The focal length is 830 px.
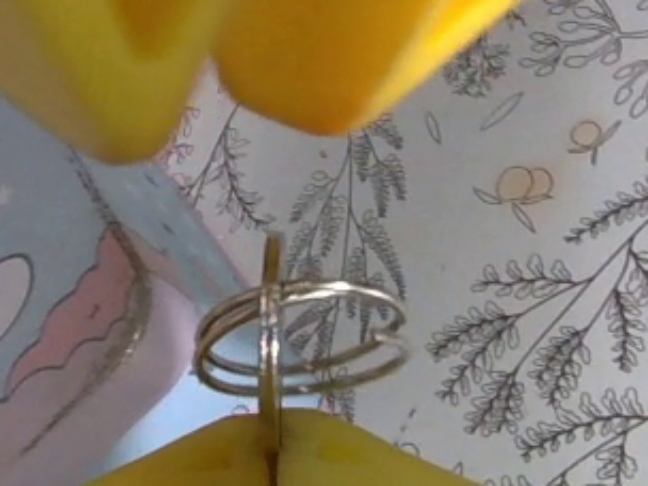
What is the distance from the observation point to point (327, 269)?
0.222 m

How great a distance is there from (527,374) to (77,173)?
0.105 meters

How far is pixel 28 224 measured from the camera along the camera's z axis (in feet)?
0.555

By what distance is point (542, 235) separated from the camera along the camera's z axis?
19.7 centimetres

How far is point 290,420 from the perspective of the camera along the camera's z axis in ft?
0.296

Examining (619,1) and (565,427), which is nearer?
(565,427)

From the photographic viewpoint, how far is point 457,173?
0.215 meters

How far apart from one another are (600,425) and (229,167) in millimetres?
130

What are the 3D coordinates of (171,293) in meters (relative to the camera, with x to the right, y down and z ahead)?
(-0.028, 0.009, 0.153)

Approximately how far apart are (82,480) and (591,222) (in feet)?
0.399

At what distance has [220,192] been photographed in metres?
0.251

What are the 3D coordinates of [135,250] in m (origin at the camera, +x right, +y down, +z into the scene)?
(-0.035, 0.001, 0.154)

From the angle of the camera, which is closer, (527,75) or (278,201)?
(527,75)

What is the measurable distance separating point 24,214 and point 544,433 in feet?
0.387

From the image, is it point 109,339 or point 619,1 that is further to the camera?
point 619,1

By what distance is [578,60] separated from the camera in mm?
210

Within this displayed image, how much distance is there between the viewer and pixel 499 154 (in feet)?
0.691
